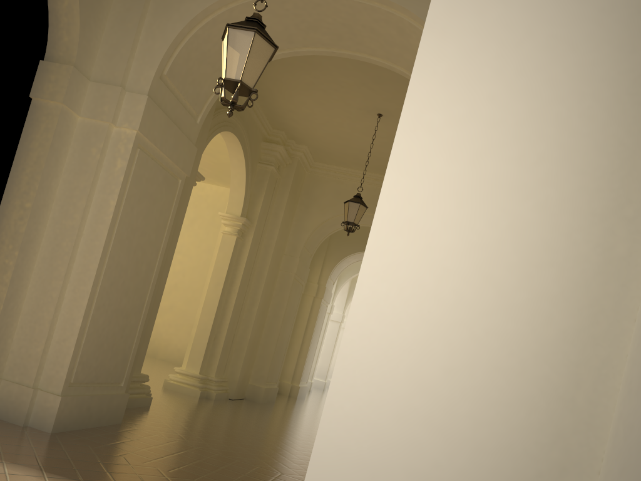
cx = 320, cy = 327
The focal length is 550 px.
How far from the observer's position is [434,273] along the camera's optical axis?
45.0 inches

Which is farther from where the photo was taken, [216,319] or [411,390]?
[216,319]

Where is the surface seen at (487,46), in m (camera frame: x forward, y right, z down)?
(1.17, 0.36, -0.60)

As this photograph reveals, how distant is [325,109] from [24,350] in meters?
7.89

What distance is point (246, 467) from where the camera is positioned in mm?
6959

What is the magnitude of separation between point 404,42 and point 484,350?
6.50 m

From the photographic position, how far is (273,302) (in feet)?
48.3

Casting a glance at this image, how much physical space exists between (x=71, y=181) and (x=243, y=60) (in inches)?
120

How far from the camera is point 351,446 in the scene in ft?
3.73

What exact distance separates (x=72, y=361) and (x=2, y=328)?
80cm

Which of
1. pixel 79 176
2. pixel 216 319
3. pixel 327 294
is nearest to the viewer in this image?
pixel 79 176

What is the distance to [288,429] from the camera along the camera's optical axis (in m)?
11.2

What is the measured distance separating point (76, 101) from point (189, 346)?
24.7ft

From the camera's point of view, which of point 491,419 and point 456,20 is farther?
point 456,20

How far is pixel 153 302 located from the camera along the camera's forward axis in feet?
30.4

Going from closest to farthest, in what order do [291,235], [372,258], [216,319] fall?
[372,258], [216,319], [291,235]

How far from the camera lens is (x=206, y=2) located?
6.36 metres

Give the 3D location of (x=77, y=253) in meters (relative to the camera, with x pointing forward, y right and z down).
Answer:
(6.32, -2.80, -0.85)

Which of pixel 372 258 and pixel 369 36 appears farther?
pixel 369 36

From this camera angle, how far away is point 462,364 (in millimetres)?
1114

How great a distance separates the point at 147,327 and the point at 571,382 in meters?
8.89

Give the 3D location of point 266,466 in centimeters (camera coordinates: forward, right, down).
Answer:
(730, -71, 185)

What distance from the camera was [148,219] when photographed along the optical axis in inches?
277
